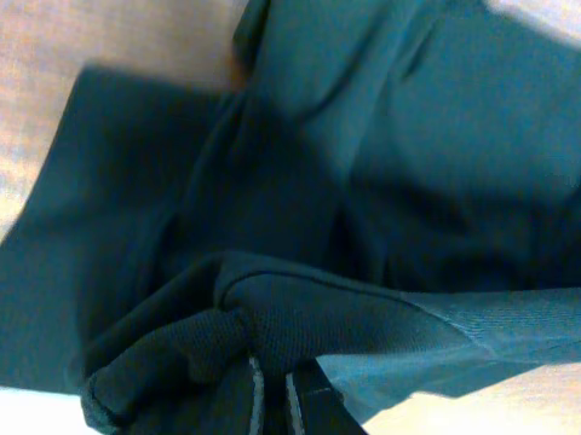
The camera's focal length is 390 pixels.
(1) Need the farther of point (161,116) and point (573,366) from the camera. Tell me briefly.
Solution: The more distant is point (573,366).
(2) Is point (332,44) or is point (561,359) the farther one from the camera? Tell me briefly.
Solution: It's point (561,359).
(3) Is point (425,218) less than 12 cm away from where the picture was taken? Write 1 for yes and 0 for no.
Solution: 0
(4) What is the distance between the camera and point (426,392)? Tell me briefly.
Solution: The camera is 25.5 cm from point (426,392).
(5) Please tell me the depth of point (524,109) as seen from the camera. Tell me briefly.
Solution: It's 28.5 cm away.
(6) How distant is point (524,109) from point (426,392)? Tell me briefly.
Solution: They're about 20.8 cm apart.
